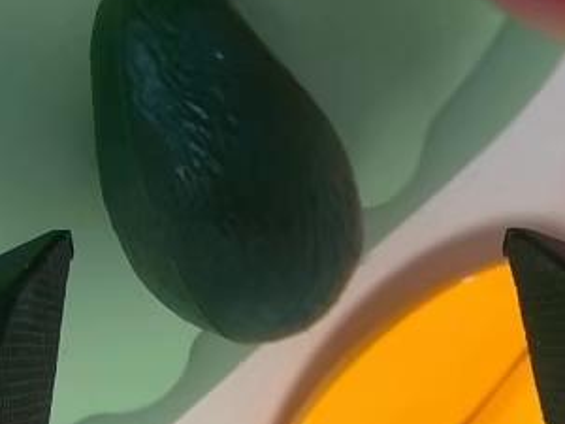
What's the difference between how far the point at column 211, row 149 is and how far the point at column 530, row 274 is from the camera?
0.042 metres

In this picture, how far from the camera is the point at column 142, row 196?
0.166 metres

Camera distance of the point at column 317, row 332?
0.247 metres

Tell me how much more distant the point at column 121, row 179 is than the point at column 545, row 308.
0.055 metres

The point at column 179, row 217 is how far from the camera?
0.164 metres

Give the 3D distance separating the point at column 530, row 274 and the point at column 317, row 332.
0.134 metres

